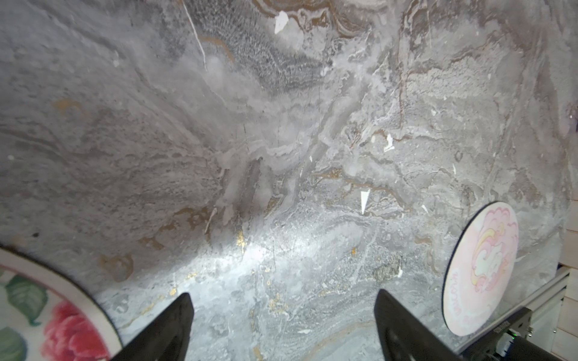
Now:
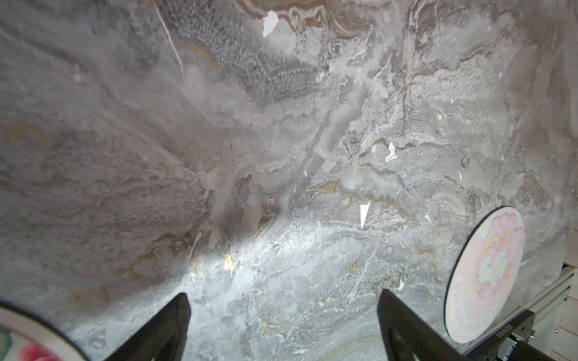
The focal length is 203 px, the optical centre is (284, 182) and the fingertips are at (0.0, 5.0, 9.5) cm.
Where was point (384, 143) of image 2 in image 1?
[382, 134]
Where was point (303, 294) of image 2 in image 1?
[307, 275]
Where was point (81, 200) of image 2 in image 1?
[114, 172]
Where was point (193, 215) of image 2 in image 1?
[210, 192]
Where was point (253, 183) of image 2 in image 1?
[264, 165]
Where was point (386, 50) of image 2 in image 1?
[383, 49]
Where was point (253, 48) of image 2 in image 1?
[265, 43]
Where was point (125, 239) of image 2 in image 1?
[150, 210]
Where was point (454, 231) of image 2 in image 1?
[449, 223]
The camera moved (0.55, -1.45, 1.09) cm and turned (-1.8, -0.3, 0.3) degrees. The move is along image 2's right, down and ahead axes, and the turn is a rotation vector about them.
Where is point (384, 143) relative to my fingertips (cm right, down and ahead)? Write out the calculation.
In image 1: (382, 134)
Lens distortion: small
With the camera's turn undone = (382, 134) rotated by (1.8, 0.3, -0.3) degrees = (384, 127)
Disparity in y = 127 - 143 = -16 px
Pixels from centre = 127 - 182 = -55 px
Depth = (focal length * move down - pixels from centre * move ahead) / disparity = (203 * (-1.45) - (-55) * 1.09) / (-16) = (-294.35 - (-59.95)) / (-16) = -234.4 / (-16) = 14.7 cm
Right of the camera = (x - centre x) * depth / focal length = (384 - 284) * 14.7 / 203 = 7.2 cm
Down from the camera = (y - centre y) * depth / focal length = (143 - 182) * 14.7 / 203 = -2.8 cm
Offset = (right, down, depth) - fingertips = (7.2, -2.8, 14.7) - (0.0, 5.0, 9.5) = (7.2, -7.8, 5.2) cm
Between the fingers? no
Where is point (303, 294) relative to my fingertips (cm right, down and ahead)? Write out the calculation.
In image 1: (307, 275)
Lens distortion: small
With the camera's turn undone = (307, 275) rotated by (1.8, 0.3, -0.3) degrees = (308, 267)
Disparity in y = 267 - 294 = -27 px
Pixels from centre = 267 - 182 = 85 px
Depth = (focal length * move down - pixels from centre * move ahead) / disparity = (203 * (-1.45) - 85 * 1.09) / (-27) = (-294.35 - 92.65) / (-27) = -387 / (-27) = 14.3 cm
Right of the camera ~ 1.3 cm
Down from the camera ~ 7.4 cm
Offset = (right, down, depth) - fingertips = (1.3, 7.4, 14.3) - (0.0, 5.0, 9.5) = (1.3, 2.4, 4.8) cm
Between the fingers? no
